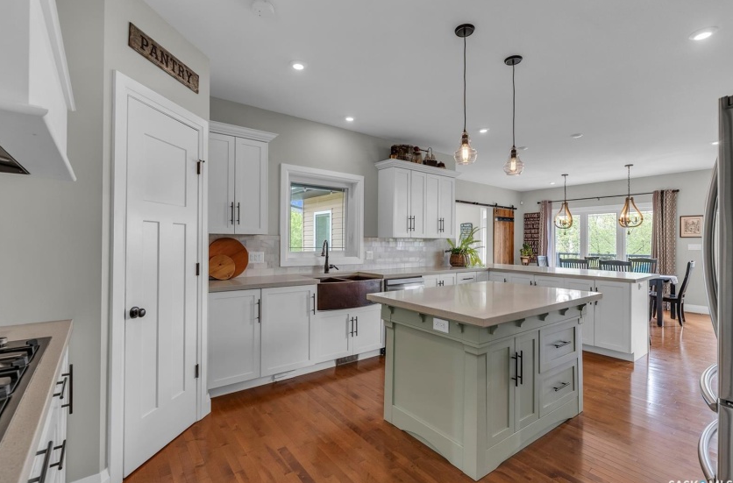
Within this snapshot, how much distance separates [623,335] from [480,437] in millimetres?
2874

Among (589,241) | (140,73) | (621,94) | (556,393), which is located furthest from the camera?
(589,241)

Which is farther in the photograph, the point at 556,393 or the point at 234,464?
the point at 556,393

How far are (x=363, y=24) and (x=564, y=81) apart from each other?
1887mm

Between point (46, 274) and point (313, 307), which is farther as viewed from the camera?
point (313, 307)

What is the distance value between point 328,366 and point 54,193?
266 cm

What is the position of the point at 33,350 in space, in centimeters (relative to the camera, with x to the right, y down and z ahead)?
(-113, 37, 115)

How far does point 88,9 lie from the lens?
5.58 feet

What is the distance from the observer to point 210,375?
2.69m

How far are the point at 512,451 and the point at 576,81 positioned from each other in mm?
2968

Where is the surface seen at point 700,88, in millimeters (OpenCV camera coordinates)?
(3009, -1372, 3017)

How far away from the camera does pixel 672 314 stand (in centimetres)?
565

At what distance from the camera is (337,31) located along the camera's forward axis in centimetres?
232

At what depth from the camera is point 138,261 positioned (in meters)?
1.93

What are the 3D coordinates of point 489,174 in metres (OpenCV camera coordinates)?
(2.52, -1.36, 6.89)

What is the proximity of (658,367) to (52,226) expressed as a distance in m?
5.08

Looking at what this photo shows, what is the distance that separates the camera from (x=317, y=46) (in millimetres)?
2492

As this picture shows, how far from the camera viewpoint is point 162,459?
199cm

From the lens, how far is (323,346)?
11.0 feet

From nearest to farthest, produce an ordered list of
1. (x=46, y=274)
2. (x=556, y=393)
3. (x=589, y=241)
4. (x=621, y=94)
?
(x=46, y=274) < (x=556, y=393) < (x=621, y=94) < (x=589, y=241)

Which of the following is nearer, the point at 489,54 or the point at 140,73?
the point at 140,73

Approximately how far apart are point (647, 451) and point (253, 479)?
2.34 m

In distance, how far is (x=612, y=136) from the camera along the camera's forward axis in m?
4.38
